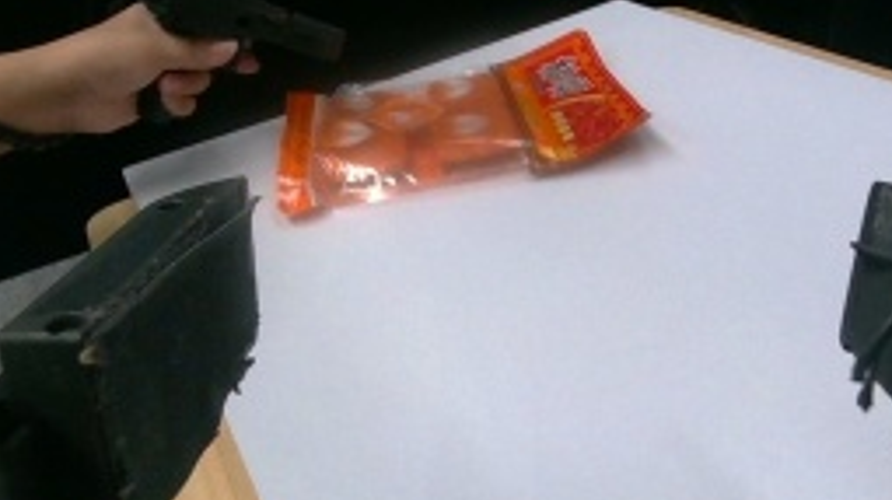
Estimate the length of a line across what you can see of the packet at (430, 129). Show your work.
Actual span ≈ 25.4 cm
Edges: (283, 161), (625, 88)
Apparent span = √((625 - 283)² + (161 - 88)²) = 350 px
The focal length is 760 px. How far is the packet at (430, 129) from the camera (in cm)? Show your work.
Depth = focal length · actual span / apparent span = 760 · 25.4 / 350 = 55.2 cm
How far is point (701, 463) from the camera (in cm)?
29.9
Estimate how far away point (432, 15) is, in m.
1.41
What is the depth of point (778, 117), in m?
0.53
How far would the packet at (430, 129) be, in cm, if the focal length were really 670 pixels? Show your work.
Depth = focal length · actual span / apparent span = 670 · 25.4 / 350 = 48.6 cm
